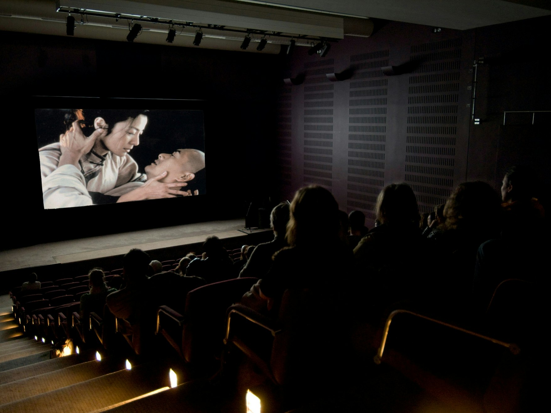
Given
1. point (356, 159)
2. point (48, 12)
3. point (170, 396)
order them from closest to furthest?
point (170, 396) < point (48, 12) < point (356, 159)

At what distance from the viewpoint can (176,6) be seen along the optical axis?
6044 mm

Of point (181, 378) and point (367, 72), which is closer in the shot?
point (181, 378)

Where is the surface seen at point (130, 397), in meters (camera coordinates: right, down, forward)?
(-0.86, 1.13, 2.60)

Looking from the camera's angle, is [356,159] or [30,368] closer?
[30,368]

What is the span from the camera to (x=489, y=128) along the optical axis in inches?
251

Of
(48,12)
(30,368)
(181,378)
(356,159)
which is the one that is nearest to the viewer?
(181,378)

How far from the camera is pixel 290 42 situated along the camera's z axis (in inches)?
334

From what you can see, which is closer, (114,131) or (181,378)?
(181,378)

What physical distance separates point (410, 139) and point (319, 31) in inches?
96.2

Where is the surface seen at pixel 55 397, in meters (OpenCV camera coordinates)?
(-1.28, 1.11, 2.55)

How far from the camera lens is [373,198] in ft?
27.6

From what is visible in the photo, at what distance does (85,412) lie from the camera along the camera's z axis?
245 centimetres

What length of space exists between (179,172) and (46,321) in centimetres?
547

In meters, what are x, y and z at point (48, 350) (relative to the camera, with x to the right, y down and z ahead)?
(-2.45, 1.55, 4.74)

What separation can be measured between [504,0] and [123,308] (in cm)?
495

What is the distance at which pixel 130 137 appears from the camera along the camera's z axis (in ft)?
30.1

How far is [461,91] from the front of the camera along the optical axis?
22.0 feet

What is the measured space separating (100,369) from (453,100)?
20.2 feet

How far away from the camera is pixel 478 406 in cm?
165

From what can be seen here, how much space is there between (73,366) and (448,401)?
2.79 metres

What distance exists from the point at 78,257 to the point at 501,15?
7.57m

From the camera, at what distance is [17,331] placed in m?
5.82
